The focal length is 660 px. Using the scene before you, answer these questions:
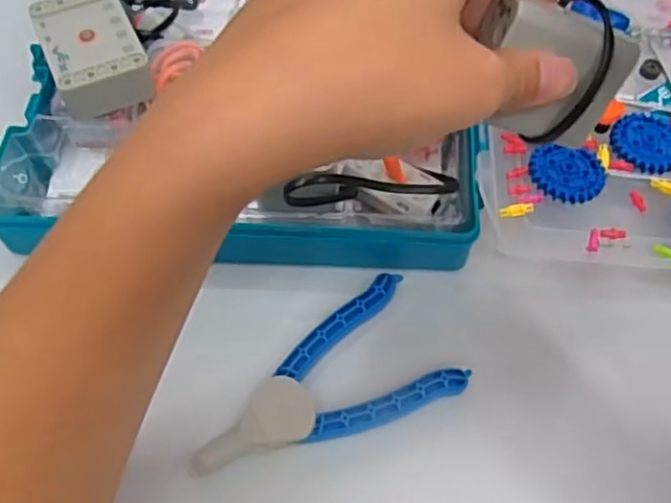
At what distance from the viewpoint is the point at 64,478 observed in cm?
22.7

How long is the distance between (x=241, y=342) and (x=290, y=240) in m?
0.059

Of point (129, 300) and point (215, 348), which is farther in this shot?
point (215, 348)

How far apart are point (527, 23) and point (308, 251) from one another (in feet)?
0.535

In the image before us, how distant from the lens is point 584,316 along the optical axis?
348 mm

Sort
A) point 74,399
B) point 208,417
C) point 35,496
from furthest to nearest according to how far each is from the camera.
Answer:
point 208,417 > point 35,496 > point 74,399

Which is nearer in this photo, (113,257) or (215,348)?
(113,257)

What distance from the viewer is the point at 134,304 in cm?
18.5

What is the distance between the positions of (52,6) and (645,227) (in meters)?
0.345

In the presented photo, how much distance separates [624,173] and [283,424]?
0.738 ft

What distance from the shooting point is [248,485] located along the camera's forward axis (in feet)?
1.028

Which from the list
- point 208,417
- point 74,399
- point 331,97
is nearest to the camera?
point 331,97

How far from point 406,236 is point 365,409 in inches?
3.52

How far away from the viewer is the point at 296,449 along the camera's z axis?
1.059ft

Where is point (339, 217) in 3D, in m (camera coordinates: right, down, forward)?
(0.002, -0.017, 0.338)

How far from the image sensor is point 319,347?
12.90 inches

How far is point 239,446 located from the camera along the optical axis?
0.306 m

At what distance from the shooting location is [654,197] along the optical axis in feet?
1.166

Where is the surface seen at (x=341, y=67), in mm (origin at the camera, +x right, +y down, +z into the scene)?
(1, -46, 165)

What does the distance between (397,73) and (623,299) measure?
0.783ft

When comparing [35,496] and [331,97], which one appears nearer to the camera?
[331,97]

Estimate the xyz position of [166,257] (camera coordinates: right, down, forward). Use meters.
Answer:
(-0.046, 0.002, 0.180)

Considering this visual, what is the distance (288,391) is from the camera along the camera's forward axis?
0.315 metres
